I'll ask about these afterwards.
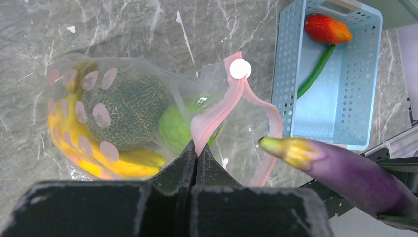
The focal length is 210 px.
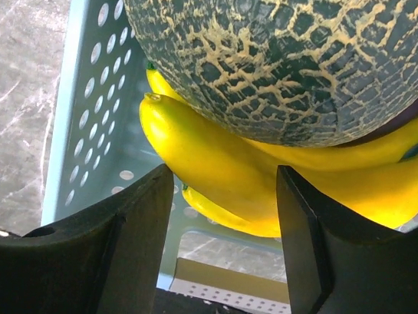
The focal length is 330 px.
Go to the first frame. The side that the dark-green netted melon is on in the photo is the left.
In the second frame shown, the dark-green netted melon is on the right.
